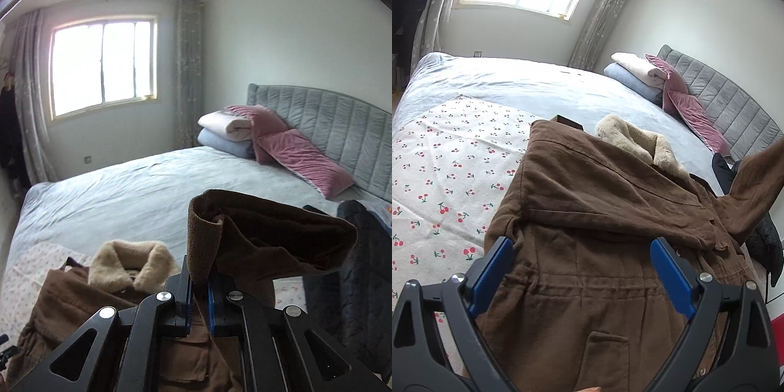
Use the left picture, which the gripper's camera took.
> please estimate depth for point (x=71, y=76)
1.497 meters.
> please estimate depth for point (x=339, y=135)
1.015 meters.
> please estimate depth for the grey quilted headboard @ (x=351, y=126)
0.918 meters.
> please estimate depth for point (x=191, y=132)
2.389 meters.
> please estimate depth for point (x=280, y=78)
1.343 meters.
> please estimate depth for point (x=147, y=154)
2.328 meters.
